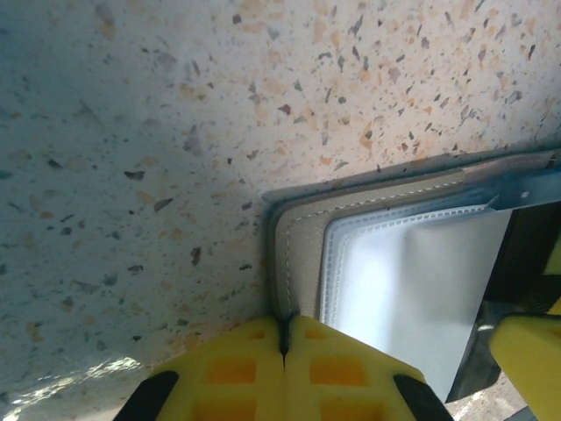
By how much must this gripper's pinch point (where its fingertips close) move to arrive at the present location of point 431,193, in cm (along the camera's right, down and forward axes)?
(4.0, -3.9, 0.0)

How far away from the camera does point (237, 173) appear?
0.07m

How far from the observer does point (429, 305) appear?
110 mm

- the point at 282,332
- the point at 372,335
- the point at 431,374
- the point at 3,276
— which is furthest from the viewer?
the point at 431,374

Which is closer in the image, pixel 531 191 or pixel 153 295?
pixel 153 295

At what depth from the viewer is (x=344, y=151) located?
7.9 centimetres

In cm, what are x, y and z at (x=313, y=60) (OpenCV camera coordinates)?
(0.6, -2.9, 6.6)

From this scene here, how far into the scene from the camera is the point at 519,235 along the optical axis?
112 mm

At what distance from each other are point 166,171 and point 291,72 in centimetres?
3.0

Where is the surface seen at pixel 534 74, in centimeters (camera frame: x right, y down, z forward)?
(7.4, -3.9, 9.8)

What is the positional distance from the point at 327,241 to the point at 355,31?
0.05 meters

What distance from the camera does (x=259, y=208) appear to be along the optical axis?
2.96 inches

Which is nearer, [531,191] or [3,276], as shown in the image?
[3,276]

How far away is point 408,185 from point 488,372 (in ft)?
0.36

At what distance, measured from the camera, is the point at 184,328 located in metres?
0.08

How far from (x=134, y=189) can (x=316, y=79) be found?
0.04m

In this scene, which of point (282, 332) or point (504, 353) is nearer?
point (282, 332)

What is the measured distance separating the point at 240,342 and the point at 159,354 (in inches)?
0.86

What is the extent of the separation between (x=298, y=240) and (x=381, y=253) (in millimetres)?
26

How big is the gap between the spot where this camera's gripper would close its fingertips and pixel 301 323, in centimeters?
1.2

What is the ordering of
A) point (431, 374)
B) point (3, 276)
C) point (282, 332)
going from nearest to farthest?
point (3, 276)
point (282, 332)
point (431, 374)

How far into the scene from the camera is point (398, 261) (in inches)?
3.77

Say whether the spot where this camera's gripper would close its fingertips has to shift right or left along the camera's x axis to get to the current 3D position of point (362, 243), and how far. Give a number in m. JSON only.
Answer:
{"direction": "right", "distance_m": 0.020}

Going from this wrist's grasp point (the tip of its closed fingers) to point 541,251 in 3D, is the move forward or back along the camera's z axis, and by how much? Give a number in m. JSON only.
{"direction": "forward", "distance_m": 0.025}

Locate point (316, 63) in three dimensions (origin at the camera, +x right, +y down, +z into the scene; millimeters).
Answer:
(7, -29, 67)

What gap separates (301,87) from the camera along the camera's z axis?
0.07 metres

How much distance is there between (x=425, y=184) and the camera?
0.09 metres
